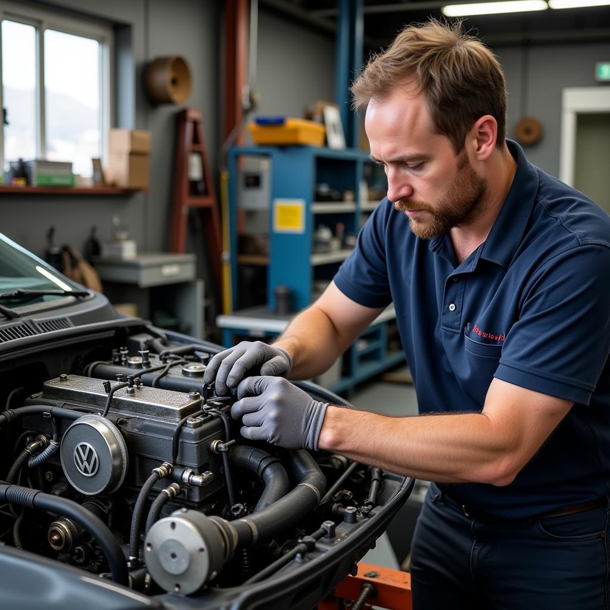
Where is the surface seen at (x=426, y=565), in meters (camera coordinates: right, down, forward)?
(0.29, 0.61, 1.69)

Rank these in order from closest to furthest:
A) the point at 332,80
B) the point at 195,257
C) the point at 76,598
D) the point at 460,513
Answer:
the point at 76,598 → the point at 460,513 → the point at 195,257 → the point at 332,80

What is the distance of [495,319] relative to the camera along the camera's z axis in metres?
1.43

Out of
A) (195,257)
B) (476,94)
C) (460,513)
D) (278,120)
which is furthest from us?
(195,257)

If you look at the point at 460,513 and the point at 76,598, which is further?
the point at 460,513

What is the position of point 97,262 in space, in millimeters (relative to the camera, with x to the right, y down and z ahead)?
(-1331, -273, 4629)

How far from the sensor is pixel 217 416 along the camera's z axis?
1.37 m

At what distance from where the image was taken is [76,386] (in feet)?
4.86

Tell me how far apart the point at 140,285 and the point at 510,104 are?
6053 millimetres

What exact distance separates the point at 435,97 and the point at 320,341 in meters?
0.70

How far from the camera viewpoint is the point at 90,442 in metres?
1.31

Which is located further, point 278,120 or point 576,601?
point 278,120

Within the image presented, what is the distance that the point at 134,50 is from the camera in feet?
16.7

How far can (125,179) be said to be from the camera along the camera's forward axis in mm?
4738

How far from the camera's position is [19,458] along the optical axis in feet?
4.62

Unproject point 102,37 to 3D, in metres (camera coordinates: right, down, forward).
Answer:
(-1.40, -1.85, 5.00)

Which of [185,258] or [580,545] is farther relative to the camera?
[185,258]

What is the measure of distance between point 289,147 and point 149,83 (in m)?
1.18

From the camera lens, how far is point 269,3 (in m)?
6.63

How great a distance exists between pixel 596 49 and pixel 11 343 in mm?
8629

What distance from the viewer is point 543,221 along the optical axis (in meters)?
1.40

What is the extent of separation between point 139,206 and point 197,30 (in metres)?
1.61

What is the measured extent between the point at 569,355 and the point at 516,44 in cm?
851
